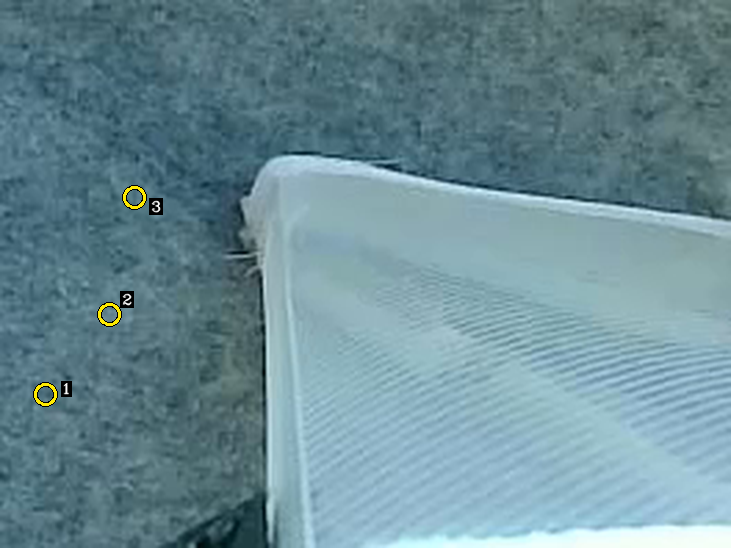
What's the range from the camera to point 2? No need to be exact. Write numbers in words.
Twenty-eight centimetres.
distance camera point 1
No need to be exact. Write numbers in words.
Twenty-seven centimetres.
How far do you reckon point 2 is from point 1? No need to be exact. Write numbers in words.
Two centimetres.
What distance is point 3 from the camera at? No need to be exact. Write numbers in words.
Twenty-nine centimetres.
